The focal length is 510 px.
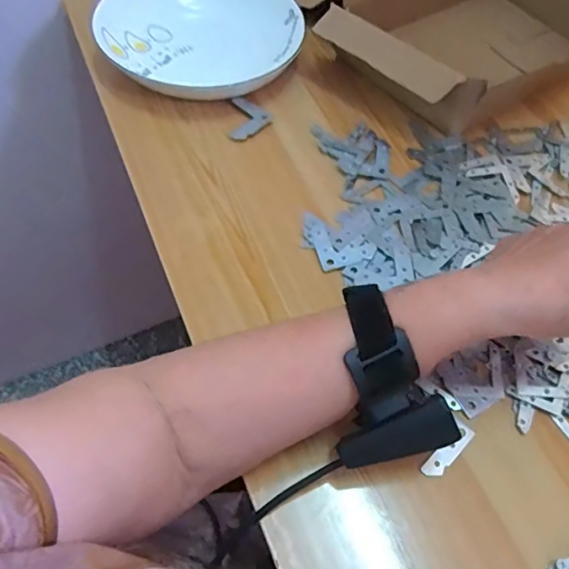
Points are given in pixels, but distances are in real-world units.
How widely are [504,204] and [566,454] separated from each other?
0.734 feet

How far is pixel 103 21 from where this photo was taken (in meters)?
0.574

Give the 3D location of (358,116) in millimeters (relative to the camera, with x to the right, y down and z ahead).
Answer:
(74, -164, 522)

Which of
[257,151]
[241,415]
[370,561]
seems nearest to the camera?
[241,415]

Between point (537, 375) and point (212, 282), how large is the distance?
0.251 meters

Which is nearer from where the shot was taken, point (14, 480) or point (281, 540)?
point (14, 480)

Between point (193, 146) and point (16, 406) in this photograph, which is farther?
point (193, 146)

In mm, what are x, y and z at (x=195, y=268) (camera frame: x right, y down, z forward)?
(-69, -12, 413)

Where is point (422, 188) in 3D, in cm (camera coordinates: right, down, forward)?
(12.6, -8.6, 46.7)

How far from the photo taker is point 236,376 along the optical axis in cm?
26.2

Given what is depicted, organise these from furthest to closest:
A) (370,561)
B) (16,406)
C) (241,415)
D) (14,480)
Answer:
(370,561), (241,415), (16,406), (14,480)

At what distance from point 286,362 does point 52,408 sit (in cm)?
11.1

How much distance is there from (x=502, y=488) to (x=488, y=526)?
27mm

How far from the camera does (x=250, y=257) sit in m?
0.418

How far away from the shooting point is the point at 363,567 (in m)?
0.286

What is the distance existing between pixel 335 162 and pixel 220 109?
0.412ft

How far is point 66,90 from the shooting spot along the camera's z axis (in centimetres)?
72.4

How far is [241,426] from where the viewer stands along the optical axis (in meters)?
0.259

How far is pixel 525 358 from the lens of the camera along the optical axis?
0.360 meters

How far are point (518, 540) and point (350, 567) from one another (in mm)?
108

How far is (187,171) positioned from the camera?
1.573 ft

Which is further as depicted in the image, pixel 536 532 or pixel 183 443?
pixel 536 532

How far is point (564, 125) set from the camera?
0.526 metres
